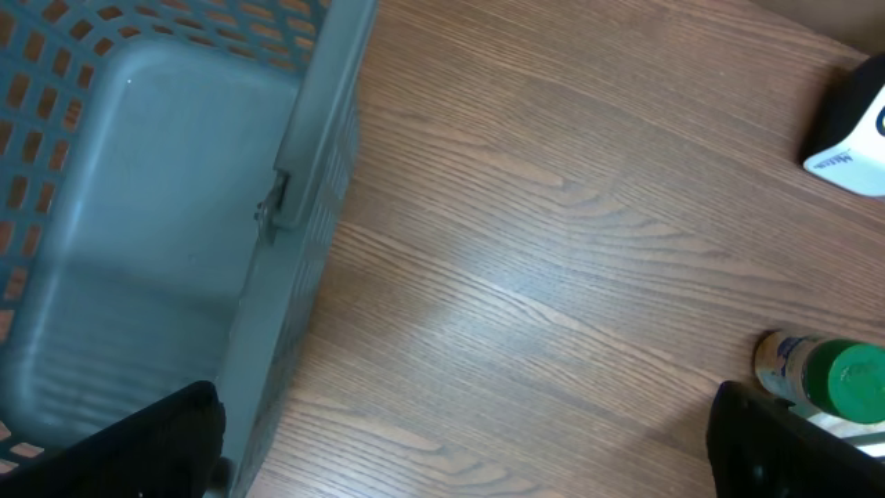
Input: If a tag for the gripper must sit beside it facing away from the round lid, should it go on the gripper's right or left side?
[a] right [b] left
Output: [b] left
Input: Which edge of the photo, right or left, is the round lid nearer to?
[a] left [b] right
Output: [b] right
